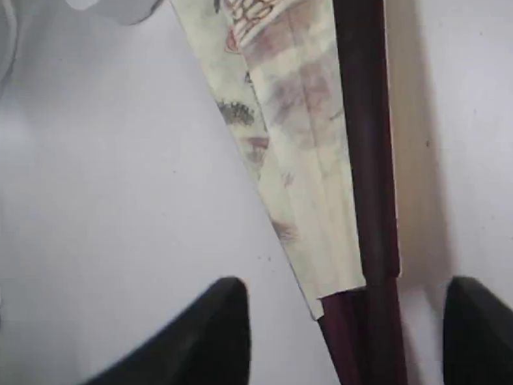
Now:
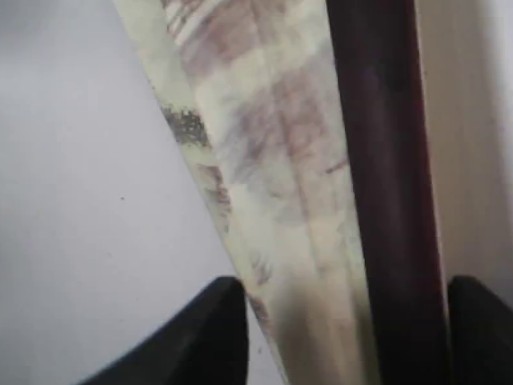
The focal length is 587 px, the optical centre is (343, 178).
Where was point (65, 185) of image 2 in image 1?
[125, 174]
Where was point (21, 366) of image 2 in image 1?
[69, 329]
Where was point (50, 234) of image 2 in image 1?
[108, 214]
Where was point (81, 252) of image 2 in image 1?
[134, 222]
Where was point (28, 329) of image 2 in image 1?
[79, 296]
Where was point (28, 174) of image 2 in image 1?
[92, 170]
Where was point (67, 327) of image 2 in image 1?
[116, 285]
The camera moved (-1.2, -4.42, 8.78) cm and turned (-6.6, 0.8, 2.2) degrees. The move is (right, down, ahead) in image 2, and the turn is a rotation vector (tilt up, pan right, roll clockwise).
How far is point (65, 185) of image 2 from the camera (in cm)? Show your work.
In image 1: (125, 174)
Lens distortion: small
With the camera's turn undone = (125, 174) rotated by (6.6, -0.8, -2.2) degrees = (113, 115)
Parallax in y = 115 - 185 = -70 px
Pixels from centre = 115 - 178 = -63 px
Depth = (focal length × move down - pixels from centre × move ahead) / parallax = (587 × (-4.42) - (-63) × 8.78) / (-70) = (-2594.54 - (-553.14)) / (-70) = -2041.4 / (-70) = 29.2 cm
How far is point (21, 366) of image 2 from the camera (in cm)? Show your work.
In image 1: (69, 329)
Lens distortion: small
With the camera's turn undone = (69, 329) rotated by (6.6, -0.8, -2.2) degrees = (70, 270)
Parallax in y = 270 - 366 = -96 px
Pixels from centre = 270 - 178 = 92 px
Depth = (focal length × move down - pixels from centre × move ahead) / parallax = (587 × (-4.42) - 92 × 8.78) / (-96) = (-2594.54 - 807.76) / (-96) = -3402.3 / (-96) = 35.4 cm
